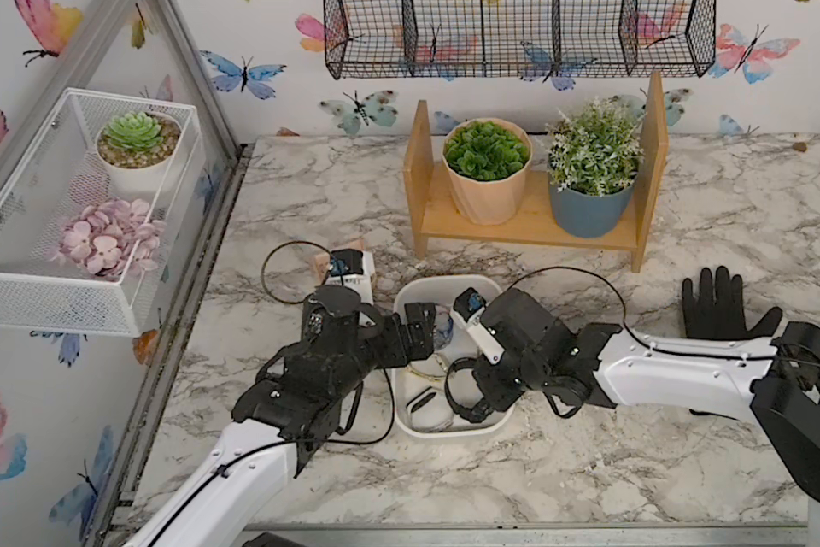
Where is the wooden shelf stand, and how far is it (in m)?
(435, 221), 1.022 m
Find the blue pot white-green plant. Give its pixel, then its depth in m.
(594, 156), 0.898 m
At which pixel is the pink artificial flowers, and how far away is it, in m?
(113, 238), 0.634 m
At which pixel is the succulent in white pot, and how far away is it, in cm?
(136, 149), 72.5 cm
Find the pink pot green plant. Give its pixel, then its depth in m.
(486, 159), 0.946 m
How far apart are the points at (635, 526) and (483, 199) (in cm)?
48.1
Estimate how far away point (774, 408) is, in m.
0.479
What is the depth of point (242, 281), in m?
1.041
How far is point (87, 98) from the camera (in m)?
0.755
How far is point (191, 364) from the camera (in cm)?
95.6
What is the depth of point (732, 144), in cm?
124.2
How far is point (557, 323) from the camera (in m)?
0.713
